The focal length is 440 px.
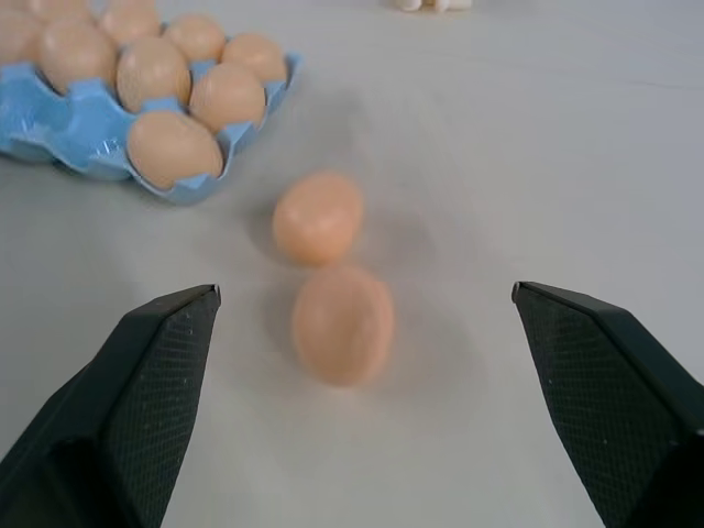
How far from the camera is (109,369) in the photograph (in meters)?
0.063

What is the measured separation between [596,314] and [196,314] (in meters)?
0.075

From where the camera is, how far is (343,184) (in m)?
0.220

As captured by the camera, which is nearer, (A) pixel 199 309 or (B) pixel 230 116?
(A) pixel 199 309

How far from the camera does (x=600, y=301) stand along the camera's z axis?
0.082 metres

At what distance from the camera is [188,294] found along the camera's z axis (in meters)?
0.093

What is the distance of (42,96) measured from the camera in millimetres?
266

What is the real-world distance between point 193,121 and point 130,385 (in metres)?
0.208

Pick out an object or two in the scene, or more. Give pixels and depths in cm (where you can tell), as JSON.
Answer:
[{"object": "blue egg carton", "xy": [67, 138], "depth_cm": 25.5}, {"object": "pale table", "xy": [528, 166]}]

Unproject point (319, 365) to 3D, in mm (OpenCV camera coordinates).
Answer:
(-10, 38, 162)

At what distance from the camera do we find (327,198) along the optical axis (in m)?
0.214

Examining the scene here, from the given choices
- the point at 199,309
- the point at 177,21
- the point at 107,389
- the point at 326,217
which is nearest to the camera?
the point at 107,389

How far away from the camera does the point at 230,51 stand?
0.945 ft

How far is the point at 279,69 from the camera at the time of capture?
0.287 metres

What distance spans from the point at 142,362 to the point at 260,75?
0.259 metres

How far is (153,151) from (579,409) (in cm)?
21.8

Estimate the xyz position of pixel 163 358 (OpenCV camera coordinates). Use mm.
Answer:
(-30, 16, 71)

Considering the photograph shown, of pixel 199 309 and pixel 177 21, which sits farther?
pixel 177 21
